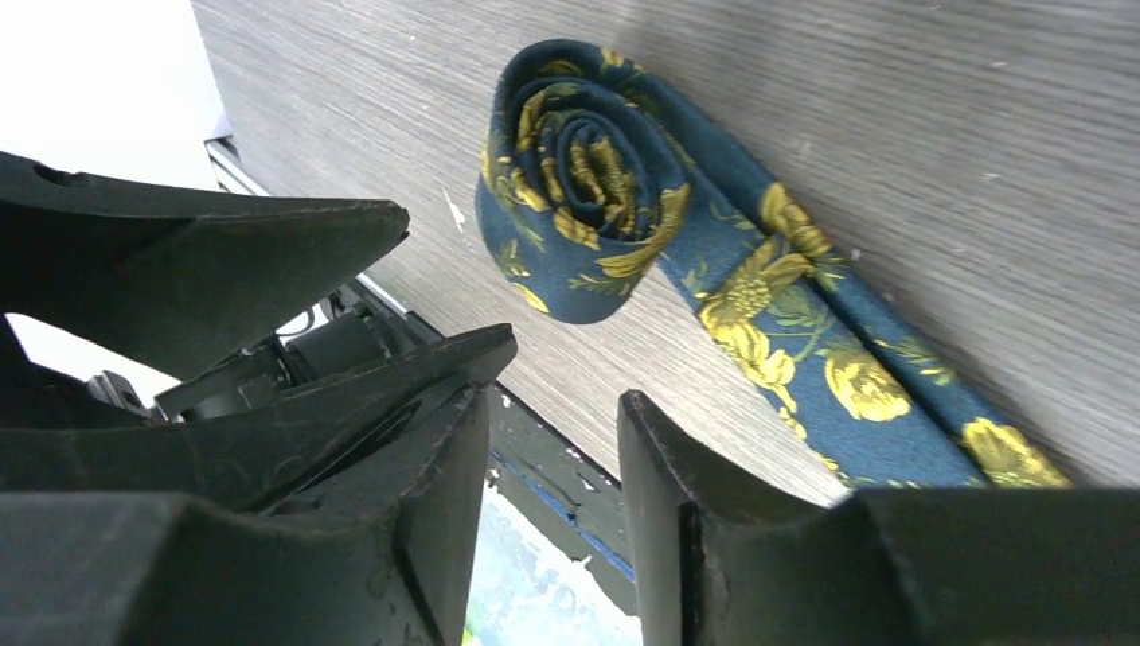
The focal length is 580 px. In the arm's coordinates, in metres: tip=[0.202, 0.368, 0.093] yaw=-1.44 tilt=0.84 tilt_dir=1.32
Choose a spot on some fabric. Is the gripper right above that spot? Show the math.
Fabric: pixel (623, 187)
Where the gripper would land: (698, 306)
Offset right in the image ≈ -0.026 m
Offset up in the image ≈ 0.036 m
Image right, in the arm's axes = (cos(yaw), sin(yaw)) = (cos(-1.44), sin(-1.44)) = (0.130, -0.991)
Image up, in the arm's axes = (-sin(yaw), cos(yaw)) = (0.991, 0.130)
Move = offset right · image right + offset up · image up = -0.026 · (0.130, -0.991) + 0.036 · (0.991, 0.130) = (0.032, 0.030) m
New position = tip + move = (0.202, 0.368) + (0.032, 0.030) = (0.234, 0.398) m
Length of the move = √(0.032² + 0.030²) = 0.044 m
Lined up (within 0.02 m)? 0.044 ≥ 0.02, so no
